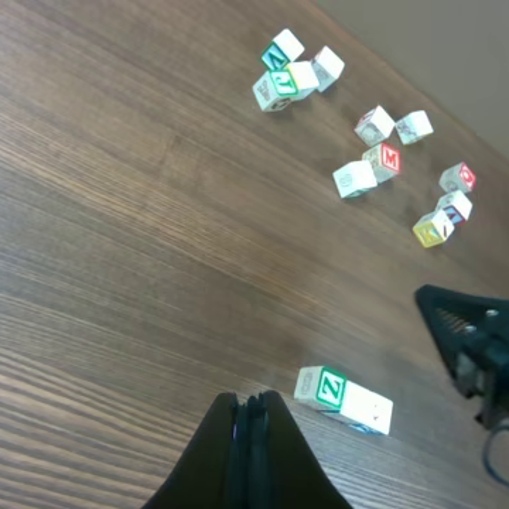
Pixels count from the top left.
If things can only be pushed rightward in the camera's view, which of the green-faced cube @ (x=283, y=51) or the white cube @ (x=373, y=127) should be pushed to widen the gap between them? The white cube
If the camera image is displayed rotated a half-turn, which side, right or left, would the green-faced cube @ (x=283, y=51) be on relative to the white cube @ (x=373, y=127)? Right
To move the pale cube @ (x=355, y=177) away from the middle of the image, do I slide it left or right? Right
